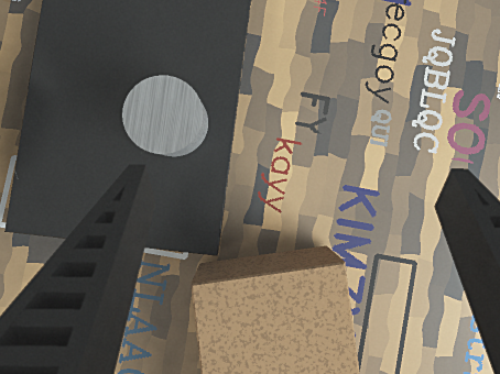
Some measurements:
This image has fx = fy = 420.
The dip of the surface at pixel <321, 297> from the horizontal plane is 0 degrees.
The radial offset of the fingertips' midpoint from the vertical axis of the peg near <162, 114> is 2.2in.
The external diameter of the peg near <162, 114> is 1.3in.
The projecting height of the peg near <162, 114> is 1.2in.
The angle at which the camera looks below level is 88 degrees.
